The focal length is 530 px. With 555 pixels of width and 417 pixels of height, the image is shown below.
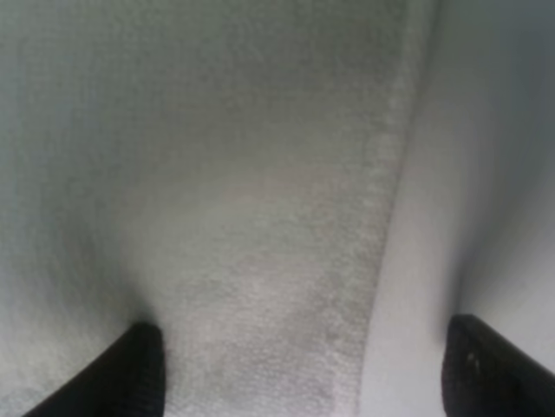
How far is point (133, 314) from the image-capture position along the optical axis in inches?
4.70

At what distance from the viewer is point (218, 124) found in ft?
0.336

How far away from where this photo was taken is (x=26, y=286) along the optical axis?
11.7 centimetres

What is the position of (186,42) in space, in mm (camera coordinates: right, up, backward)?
(-16, 30, -97)

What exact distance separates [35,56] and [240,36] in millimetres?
38

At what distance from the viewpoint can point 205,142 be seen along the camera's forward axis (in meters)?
0.104

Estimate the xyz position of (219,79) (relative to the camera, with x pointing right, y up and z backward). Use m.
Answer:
(-0.011, 0.024, -0.099)

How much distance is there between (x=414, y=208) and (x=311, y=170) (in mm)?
23

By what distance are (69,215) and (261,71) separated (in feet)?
0.164

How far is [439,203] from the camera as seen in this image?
0.108m

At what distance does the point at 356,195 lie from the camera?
0.107m

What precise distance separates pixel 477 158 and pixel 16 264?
0.099 m

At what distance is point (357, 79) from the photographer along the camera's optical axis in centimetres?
9.9

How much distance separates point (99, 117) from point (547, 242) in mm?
95

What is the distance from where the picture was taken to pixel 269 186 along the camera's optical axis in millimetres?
107

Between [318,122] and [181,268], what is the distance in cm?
4.3

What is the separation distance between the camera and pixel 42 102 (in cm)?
10.2

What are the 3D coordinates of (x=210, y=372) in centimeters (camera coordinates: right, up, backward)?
(-1.6, -3.9, -12.5)
